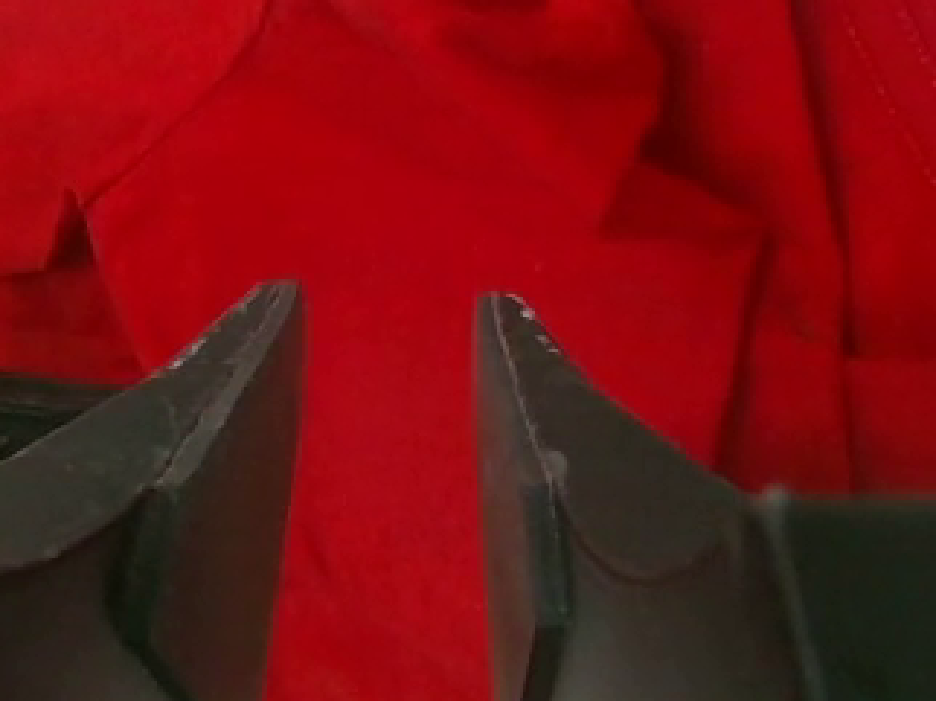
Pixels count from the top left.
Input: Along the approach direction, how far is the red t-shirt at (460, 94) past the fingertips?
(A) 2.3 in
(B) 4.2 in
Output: A
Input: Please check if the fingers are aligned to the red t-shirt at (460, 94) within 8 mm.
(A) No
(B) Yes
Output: A
